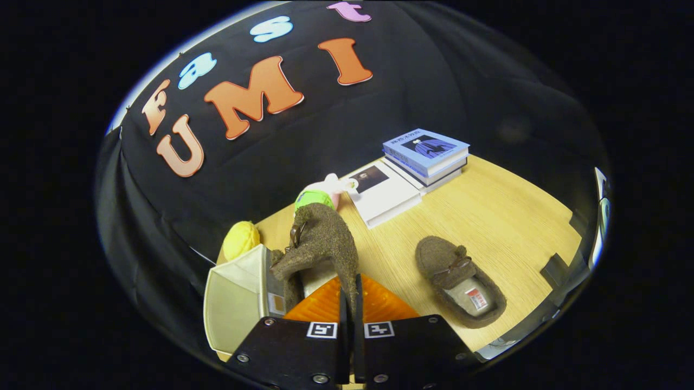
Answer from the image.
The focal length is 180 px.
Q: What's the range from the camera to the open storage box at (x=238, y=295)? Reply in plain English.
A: The distance from the camera to the open storage box at (x=238, y=295) is 31.0 cm.
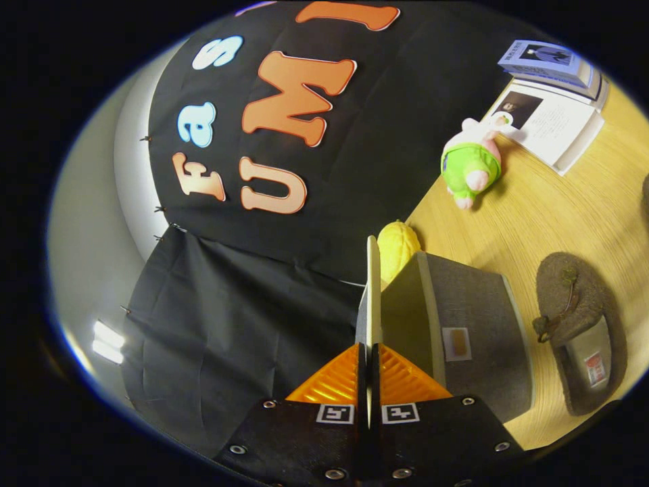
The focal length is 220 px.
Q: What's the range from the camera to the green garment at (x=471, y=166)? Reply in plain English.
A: The distance from the camera to the green garment at (x=471, y=166) is 28.0 cm.
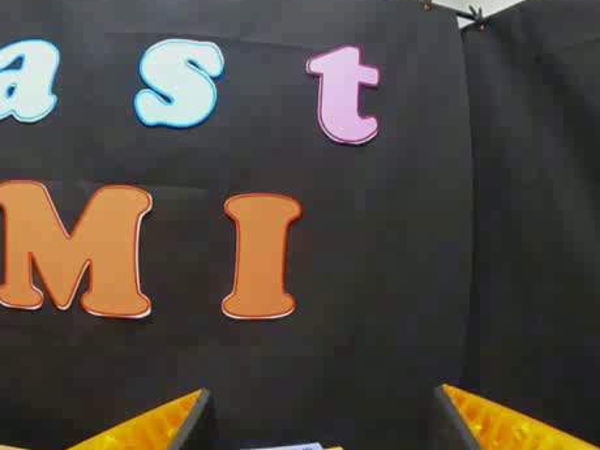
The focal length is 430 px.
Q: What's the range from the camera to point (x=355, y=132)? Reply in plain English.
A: The distance from the camera to point (x=355, y=132) is 98.7 cm.
